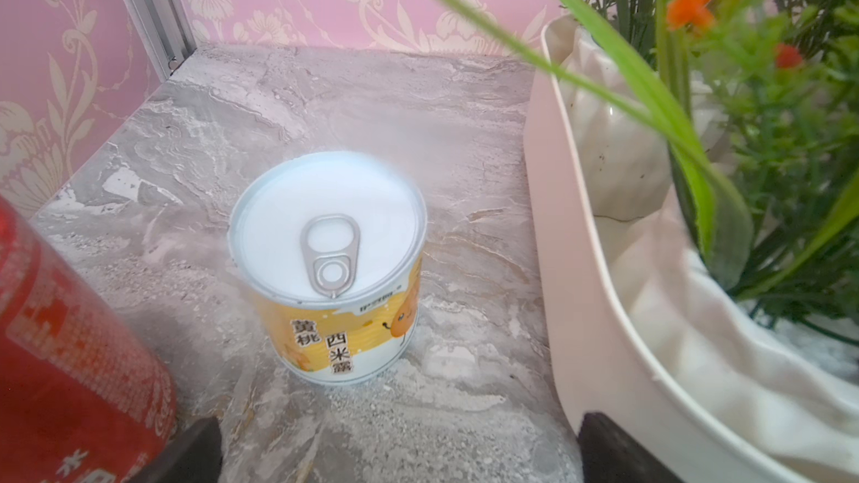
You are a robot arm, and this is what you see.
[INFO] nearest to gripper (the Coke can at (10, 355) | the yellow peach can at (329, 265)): the yellow peach can
